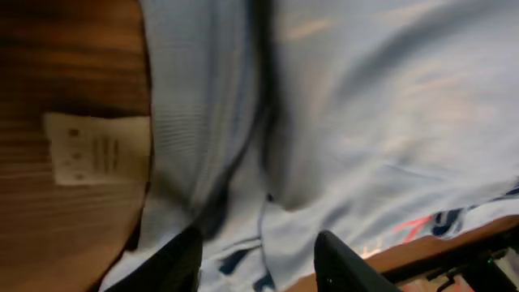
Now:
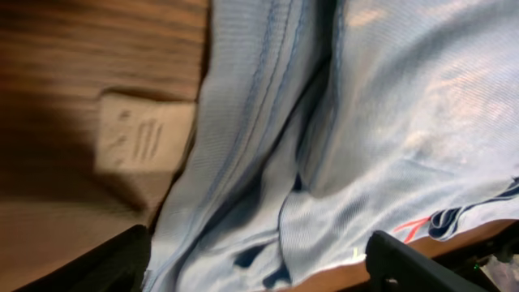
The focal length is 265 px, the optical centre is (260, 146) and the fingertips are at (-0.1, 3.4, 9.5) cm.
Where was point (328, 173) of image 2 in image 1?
[299, 183]
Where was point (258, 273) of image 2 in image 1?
[244, 279]
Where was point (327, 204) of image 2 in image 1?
[308, 211]
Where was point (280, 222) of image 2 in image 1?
[261, 229]
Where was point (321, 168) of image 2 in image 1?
[290, 179]
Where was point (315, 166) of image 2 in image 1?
[284, 178]
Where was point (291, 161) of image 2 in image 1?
[259, 173]
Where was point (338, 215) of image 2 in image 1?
[322, 221]
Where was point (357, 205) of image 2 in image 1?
[341, 211]
